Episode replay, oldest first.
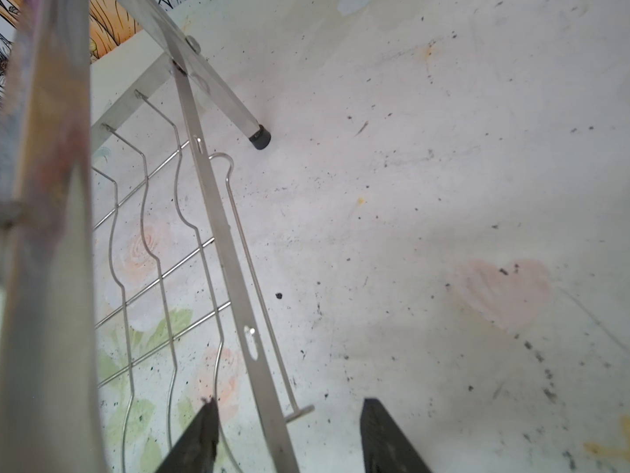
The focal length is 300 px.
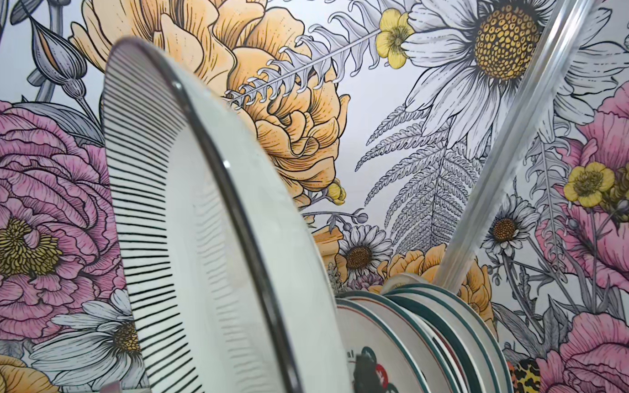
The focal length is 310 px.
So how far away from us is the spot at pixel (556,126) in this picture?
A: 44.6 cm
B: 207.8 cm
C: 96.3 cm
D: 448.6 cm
A
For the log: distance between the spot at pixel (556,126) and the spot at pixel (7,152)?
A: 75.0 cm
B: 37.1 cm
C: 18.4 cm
A
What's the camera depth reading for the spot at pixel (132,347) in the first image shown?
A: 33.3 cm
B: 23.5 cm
B
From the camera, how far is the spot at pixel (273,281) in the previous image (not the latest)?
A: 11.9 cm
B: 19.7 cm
B
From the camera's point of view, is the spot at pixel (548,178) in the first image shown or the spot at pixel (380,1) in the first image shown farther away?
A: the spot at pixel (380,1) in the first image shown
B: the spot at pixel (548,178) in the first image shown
A
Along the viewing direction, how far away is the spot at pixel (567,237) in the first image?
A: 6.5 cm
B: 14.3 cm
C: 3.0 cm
B
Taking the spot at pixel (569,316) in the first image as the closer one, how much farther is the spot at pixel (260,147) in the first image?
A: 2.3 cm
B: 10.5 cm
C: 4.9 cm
B
